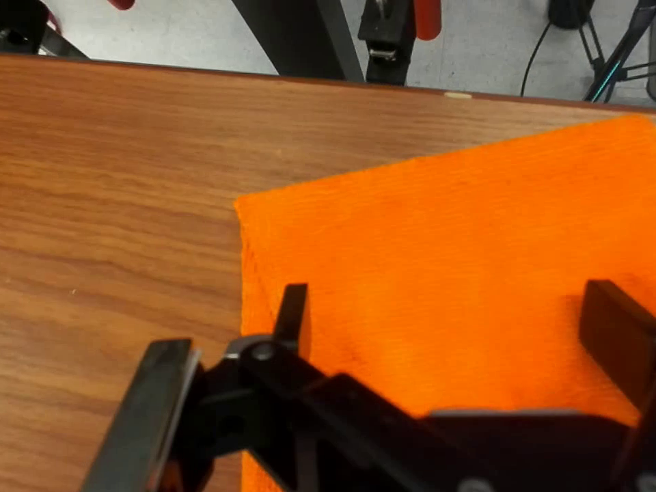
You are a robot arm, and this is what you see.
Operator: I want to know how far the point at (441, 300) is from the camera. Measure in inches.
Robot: That's 7.0in.
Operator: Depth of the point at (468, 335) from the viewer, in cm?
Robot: Approximately 17.5cm.
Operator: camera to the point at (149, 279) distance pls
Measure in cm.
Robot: 21.8cm from the camera.
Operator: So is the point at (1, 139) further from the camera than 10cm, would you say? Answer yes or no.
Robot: Yes
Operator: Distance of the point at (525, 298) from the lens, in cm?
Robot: It's about 17.3cm away.
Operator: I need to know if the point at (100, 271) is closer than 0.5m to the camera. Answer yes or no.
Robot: Yes
